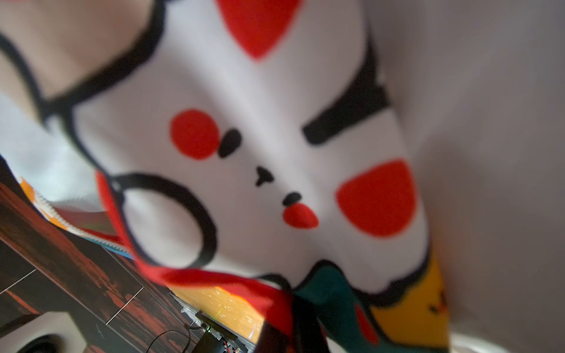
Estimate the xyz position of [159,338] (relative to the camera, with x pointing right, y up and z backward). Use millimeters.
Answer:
(-436, -517, -665)

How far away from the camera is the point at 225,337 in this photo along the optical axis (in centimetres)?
46.9

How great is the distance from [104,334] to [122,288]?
11.1cm

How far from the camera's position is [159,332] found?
668 millimetres

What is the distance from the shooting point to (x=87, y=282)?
1.869 feet

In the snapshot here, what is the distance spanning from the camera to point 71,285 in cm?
54.6

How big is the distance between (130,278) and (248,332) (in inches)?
20.85

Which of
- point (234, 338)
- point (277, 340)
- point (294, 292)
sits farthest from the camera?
point (234, 338)

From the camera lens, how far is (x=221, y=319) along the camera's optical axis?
1.421 ft

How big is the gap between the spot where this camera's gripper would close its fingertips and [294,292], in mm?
10

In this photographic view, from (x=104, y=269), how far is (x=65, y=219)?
58.2 centimetres

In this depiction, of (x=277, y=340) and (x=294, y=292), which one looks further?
(x=294, y=292)

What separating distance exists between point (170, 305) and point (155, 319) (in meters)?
0.052

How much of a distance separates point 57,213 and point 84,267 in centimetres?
57.8

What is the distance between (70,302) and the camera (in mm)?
540

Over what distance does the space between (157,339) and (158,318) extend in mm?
61

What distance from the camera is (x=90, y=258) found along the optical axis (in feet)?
1.906

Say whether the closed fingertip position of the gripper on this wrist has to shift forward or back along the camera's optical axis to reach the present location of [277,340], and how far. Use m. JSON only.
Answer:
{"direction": "back", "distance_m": 0.035}

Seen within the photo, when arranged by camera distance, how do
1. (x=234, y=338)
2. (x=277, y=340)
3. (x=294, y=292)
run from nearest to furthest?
(x=277, y=340), (x=294, y=292), (x=234, y=338)

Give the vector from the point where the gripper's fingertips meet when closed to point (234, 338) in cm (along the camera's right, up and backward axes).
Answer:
(-12.1, -29.6, -35.1)

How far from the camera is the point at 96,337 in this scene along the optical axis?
563 millimetres

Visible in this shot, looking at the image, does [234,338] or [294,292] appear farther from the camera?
[234,338]

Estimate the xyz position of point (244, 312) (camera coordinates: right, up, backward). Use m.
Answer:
(-0.062, -0.187, -0.285)

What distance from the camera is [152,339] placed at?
65.3cm

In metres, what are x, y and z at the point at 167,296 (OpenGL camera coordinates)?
(-0.429, -0.407, -0.700)
